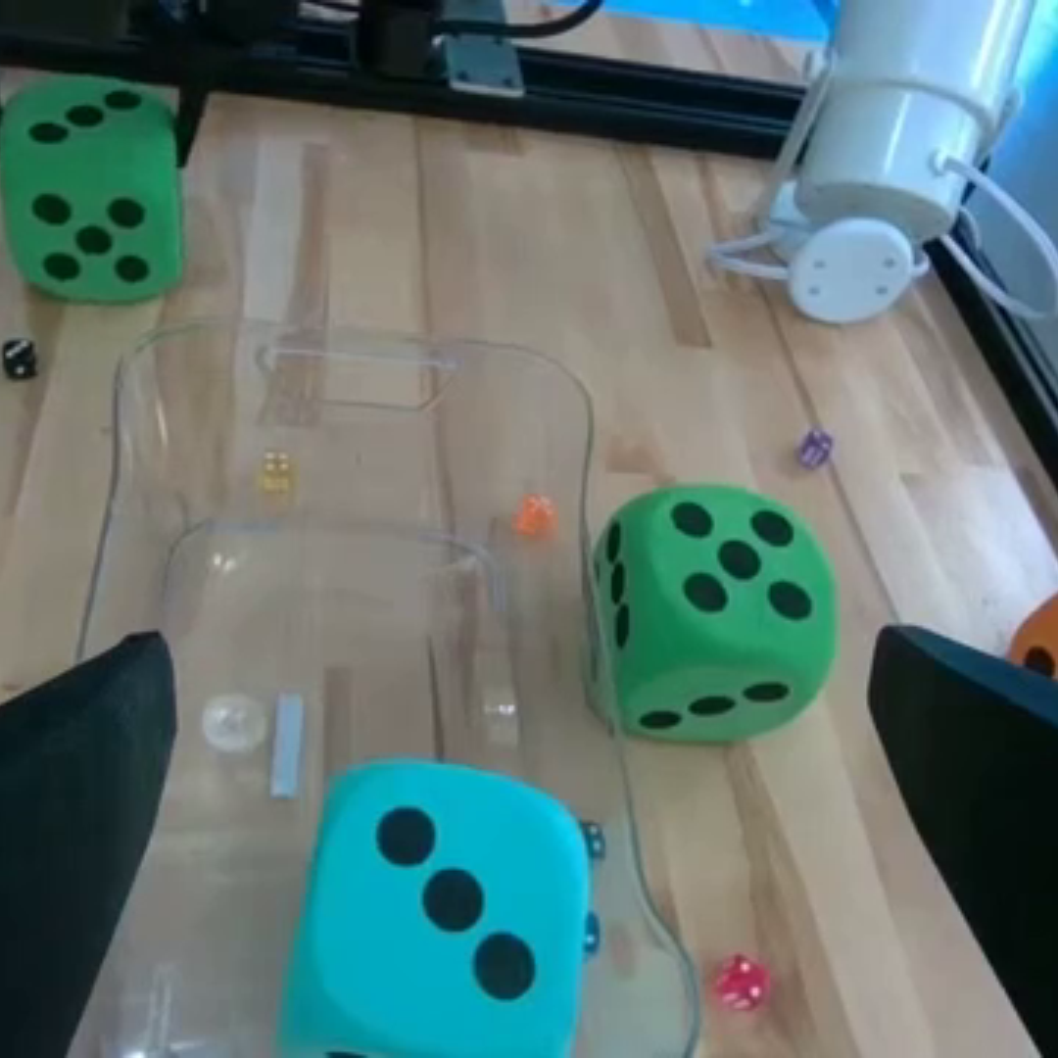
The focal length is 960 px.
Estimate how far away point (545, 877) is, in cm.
26.9
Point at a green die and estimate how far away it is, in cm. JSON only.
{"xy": [715, 583], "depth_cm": 34.9}
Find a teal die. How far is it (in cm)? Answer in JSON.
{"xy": [436, 971], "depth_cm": 25.0}
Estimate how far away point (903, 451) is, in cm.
52.5
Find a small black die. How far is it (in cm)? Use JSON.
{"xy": [16, 351], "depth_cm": 44.0}
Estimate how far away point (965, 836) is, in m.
0.092
